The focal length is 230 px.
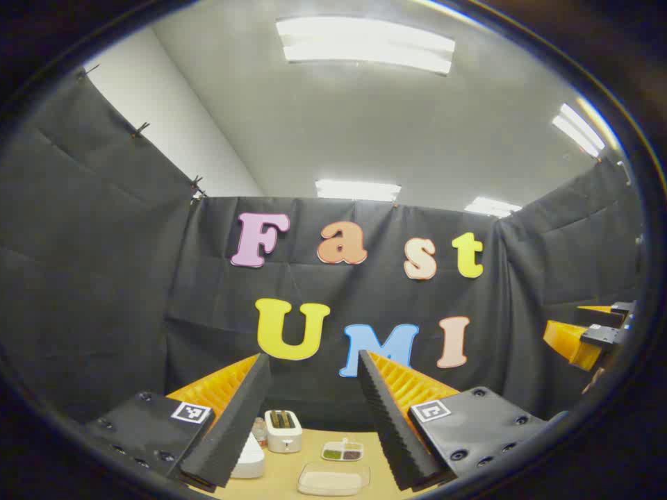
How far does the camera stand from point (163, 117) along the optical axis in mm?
1256

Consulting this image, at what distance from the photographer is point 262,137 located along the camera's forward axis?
8.112ft

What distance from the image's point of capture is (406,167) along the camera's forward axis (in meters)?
2.747

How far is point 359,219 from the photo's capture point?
1.265 meters

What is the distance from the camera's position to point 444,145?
2138 mm

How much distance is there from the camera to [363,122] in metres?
2.093

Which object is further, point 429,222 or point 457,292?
point 429,222

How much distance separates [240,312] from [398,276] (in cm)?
86.7

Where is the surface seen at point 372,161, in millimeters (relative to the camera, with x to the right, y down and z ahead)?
(545, -1364, 2775)

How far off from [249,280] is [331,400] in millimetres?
874

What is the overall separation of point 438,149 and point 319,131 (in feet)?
4.856

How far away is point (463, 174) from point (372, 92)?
5.780 feet

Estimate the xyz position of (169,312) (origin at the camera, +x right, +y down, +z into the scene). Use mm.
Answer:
(-976, 431, 1011)

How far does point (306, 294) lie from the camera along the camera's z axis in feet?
3.643

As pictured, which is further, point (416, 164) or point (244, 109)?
point (416, 164)

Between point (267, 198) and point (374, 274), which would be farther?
point (267, 198)

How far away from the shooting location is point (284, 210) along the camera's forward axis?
51.55 inches
